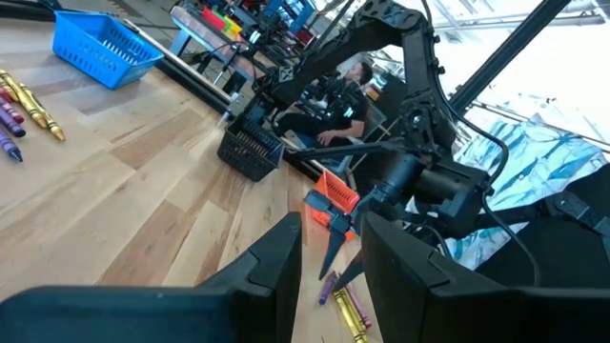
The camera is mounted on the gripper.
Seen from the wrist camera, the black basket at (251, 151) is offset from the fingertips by 10.8 centimetres left.
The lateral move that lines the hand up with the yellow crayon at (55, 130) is 27.8 centimetres left.
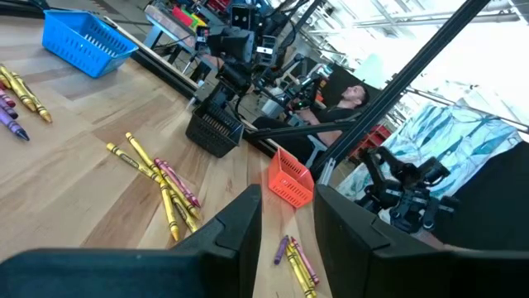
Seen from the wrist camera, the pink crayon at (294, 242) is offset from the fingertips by 3.9 centimetres right.
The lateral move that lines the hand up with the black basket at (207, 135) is 13.0 centimetres left.
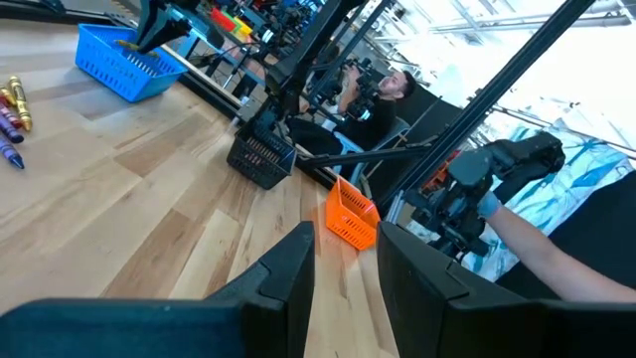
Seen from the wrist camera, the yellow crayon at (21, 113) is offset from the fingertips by 30.8 centimetres left.
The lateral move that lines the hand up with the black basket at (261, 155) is 10.8 centimetres left.
